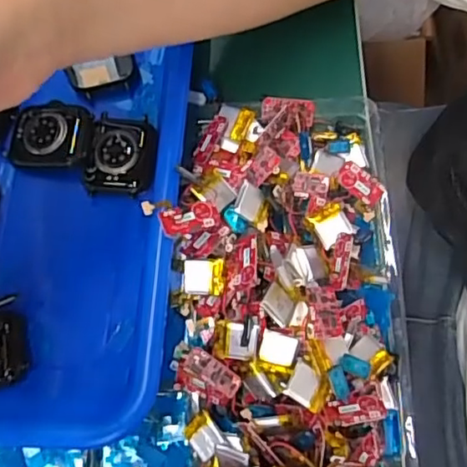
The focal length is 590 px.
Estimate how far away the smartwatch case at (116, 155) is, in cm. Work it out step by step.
Edge pixels: (120, 119), (120, 194)
True size ≈ 4.0 cm
Size in the image = 194 − 119 = 75 px
Distance from the camera = focal length × true size ÷ size in the image = 590 × 4.0 ÷ 75 = 31.5 cm
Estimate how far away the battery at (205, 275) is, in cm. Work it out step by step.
Edge pixels: (182, 277), (224, 277)
True size ≈ 2.1 cm
Size in the image = 224 − 182 = 42 px
Distance from the camera = focal length × true size ÷ size in the image = 590 × 2.1 ÷ 42 = 29.5 cm
